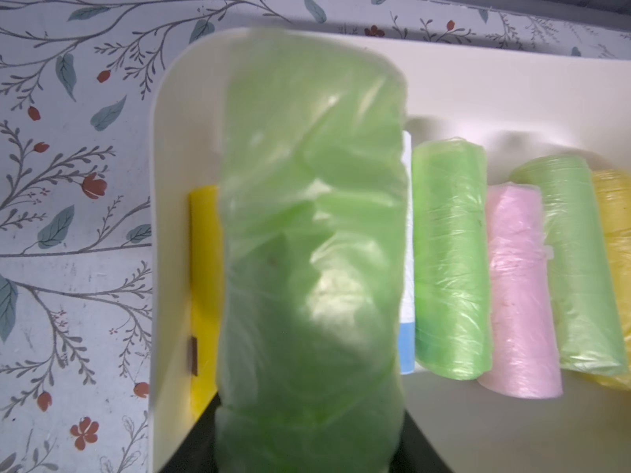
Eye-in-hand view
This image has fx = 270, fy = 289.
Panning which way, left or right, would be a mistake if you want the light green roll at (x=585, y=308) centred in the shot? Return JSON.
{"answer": "left"}
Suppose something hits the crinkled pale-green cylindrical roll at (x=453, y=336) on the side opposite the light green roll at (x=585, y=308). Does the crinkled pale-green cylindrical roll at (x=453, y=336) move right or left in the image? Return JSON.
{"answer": "right"}
